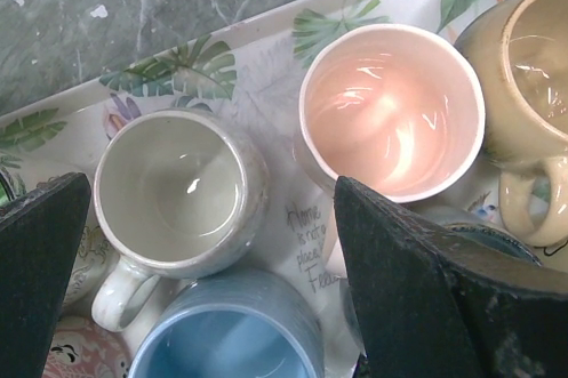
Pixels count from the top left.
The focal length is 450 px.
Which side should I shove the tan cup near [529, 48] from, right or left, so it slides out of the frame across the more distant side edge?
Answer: right
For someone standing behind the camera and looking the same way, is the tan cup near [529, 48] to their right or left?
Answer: right
